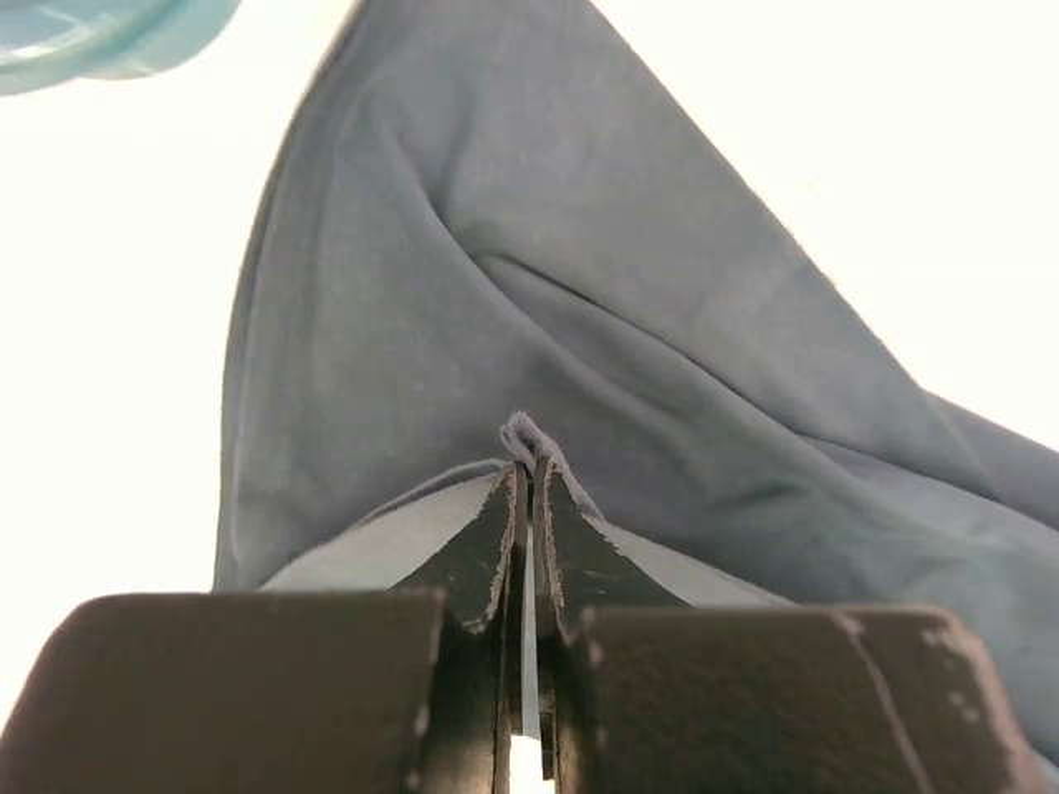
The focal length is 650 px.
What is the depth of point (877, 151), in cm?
27.2
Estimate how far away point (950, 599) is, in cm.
27.1
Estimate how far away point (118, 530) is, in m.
0.25
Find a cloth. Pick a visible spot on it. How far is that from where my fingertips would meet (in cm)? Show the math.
Where the fingertips would meet: at (531, 480), depth: about 14.9 cm
Cloth: at (502, 230), depth: about 25.6 cm
Ahead = object depth - fingertip depth = 25.6 - 14.9 = 10.7 cm
Right of the fingertips: about -1.3 cm
Down from the fingertips: about -8.5 cm
Total distance = sqrt(ahead^2 + right^2 + down^2) = sqrt(10.7^2 + (-1.3)^2 + (-8.5)^2) = 13.7 cm
